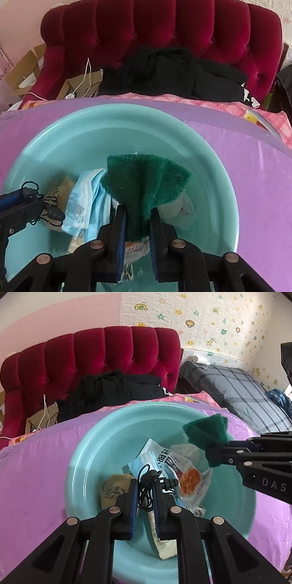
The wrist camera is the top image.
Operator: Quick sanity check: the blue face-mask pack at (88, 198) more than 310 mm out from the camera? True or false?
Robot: false
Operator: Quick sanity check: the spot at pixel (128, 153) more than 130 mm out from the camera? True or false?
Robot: true
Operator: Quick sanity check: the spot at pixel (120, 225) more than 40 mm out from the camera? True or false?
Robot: true
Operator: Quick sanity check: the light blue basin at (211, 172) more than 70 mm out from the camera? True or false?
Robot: true
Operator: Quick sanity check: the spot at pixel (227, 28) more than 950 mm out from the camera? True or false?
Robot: false
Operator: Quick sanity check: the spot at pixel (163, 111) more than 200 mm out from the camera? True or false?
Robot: true
